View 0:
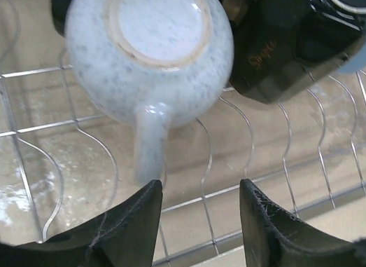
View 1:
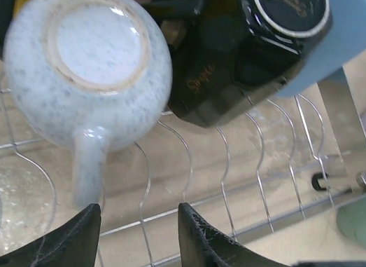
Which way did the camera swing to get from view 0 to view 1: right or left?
Right.
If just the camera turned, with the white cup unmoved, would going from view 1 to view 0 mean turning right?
No.
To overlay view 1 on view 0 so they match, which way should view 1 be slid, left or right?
Right.
